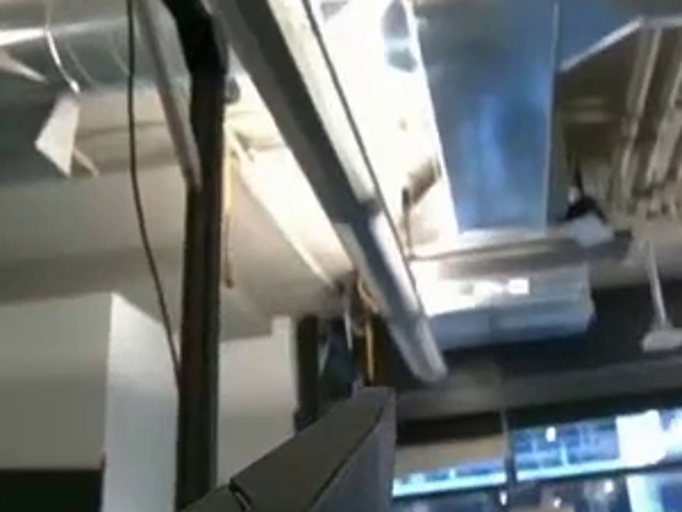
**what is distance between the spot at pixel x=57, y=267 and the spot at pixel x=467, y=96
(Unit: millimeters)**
2480 mm

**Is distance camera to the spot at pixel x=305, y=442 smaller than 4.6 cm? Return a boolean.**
false

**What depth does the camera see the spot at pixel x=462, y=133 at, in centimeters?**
263.8 cm

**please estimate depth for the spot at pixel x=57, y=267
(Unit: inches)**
158.9 in

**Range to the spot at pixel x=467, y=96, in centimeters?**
242.2 cm

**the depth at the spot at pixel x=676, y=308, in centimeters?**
460.9 cm

